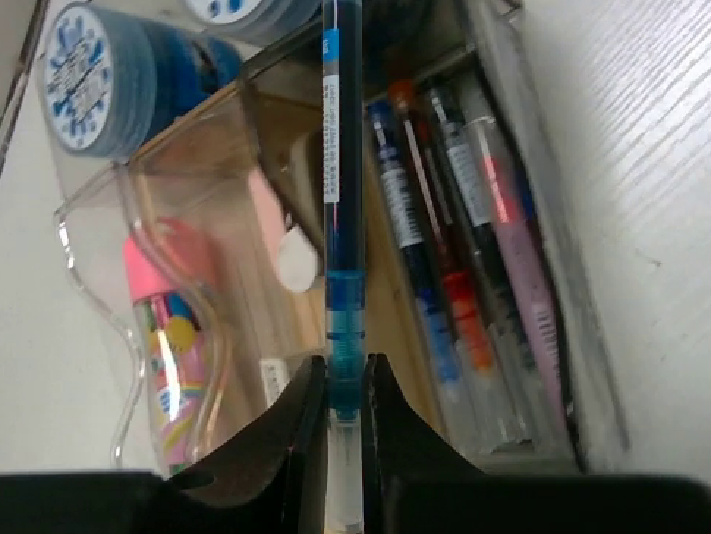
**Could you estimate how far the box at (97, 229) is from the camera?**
The z-distance from the camera to the box at (97, 229) is 30.1cm.

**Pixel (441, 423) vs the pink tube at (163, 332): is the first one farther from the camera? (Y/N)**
N

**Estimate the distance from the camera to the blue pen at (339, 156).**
The camera sees the blue pen at (339, 156) at a depth of 13.8cm.

